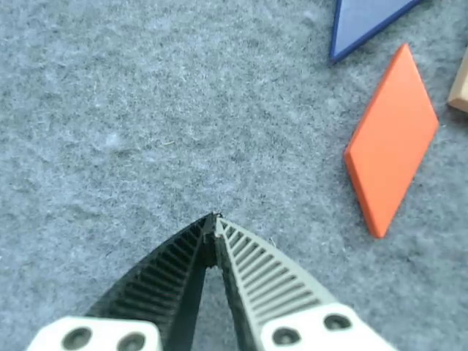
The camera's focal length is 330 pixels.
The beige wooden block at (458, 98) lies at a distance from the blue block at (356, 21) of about 4.8 cm.
